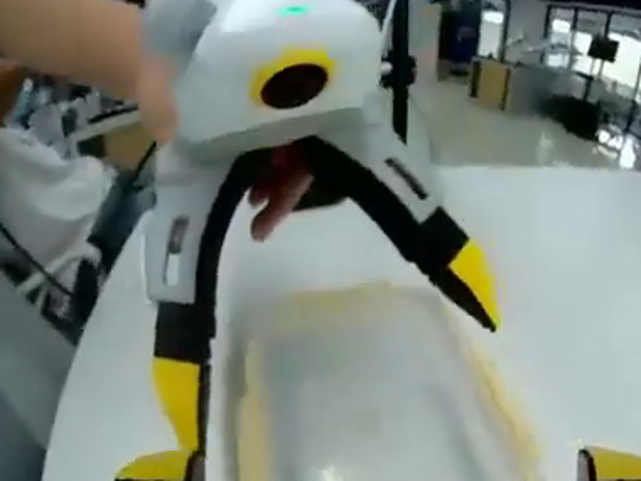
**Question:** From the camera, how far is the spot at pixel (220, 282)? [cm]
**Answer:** 34.3 cm

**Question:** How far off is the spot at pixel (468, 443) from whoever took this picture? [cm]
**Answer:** 17.9 cm

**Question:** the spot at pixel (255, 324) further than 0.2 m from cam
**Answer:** yep

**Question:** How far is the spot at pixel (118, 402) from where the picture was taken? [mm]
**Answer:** 230 mm

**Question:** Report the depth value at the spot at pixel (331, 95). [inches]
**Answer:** 4.7 in

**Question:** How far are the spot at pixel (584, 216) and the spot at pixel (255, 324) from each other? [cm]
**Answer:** 45.1 cm

